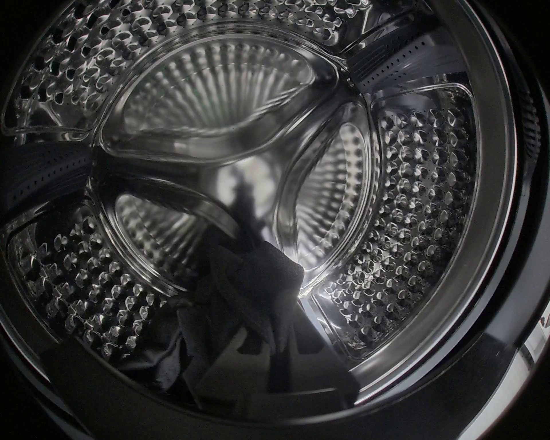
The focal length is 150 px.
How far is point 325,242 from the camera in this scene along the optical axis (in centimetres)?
30.0

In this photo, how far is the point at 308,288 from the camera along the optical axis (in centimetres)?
30.1

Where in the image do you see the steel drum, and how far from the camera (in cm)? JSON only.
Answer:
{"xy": [400, 171], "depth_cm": 19.7}

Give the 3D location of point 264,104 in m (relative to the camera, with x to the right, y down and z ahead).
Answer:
(-0.013, -0.148, 0.161)

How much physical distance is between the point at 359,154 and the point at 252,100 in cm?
22.3

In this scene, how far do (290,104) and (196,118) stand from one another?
0.124 metres

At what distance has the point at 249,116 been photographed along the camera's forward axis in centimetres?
16.1

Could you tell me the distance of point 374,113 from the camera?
0.196 meters

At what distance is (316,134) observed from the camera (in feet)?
0.610

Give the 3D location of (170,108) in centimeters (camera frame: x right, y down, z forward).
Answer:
(-13.7, -14.5, 14.2)

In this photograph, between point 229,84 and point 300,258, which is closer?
point 229,84

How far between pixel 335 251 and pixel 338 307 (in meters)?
0.115

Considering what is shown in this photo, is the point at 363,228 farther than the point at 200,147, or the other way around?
the point at 363,228

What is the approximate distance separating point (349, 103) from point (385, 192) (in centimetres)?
17.0

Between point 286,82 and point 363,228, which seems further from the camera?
point 363,228

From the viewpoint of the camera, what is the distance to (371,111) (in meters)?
0.196

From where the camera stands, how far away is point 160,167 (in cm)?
15.8

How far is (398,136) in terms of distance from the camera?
0.574 ft
